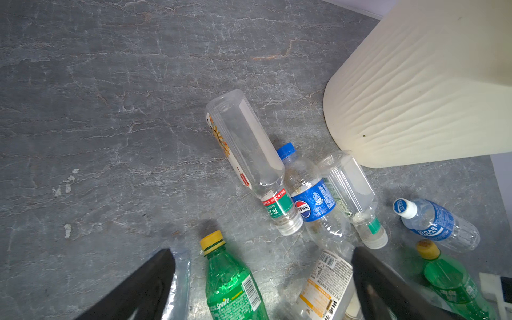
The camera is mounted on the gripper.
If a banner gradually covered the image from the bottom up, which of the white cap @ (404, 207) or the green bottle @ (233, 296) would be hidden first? the green bottle
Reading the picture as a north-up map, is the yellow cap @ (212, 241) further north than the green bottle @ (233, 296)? yes
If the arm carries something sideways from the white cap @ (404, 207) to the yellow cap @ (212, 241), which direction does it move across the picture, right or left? left
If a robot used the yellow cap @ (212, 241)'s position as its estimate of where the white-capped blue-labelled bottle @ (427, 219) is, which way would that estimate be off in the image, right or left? left
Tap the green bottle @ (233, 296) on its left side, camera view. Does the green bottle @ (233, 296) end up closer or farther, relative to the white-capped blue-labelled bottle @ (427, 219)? closer
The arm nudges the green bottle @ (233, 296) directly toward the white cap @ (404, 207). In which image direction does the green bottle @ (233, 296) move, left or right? right
